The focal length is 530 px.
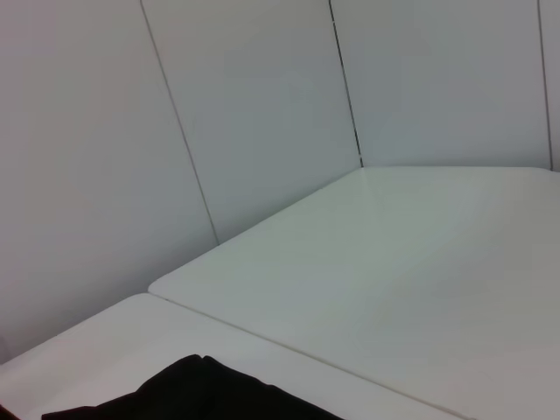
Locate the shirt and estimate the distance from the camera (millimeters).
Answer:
[193, 395], 548 millimeters

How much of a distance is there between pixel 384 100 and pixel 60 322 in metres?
0.713

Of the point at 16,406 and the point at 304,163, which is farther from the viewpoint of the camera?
the point at 304,163

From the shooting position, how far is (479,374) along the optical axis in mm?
479

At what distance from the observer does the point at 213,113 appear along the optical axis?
0.958 m

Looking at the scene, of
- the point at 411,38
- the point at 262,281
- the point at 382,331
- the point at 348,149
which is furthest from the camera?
the point at 348,149

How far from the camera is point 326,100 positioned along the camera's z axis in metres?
1.088

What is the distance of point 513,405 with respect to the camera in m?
0.436

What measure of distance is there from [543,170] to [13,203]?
83.9 cm

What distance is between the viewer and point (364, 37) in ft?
3.364

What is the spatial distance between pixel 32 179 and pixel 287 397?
0.534 m

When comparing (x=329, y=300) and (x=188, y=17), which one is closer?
(x=329, y=300)

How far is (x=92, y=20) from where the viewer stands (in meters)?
0.809

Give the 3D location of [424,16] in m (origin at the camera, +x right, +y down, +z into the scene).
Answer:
(0.242, -0.340, 0.929)

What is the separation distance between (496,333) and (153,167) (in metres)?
0.612

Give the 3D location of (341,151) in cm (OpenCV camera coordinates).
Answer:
(12.1, -12.9, 113.8)

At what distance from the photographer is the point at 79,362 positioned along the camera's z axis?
0.692m

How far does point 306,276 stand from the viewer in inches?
29.66
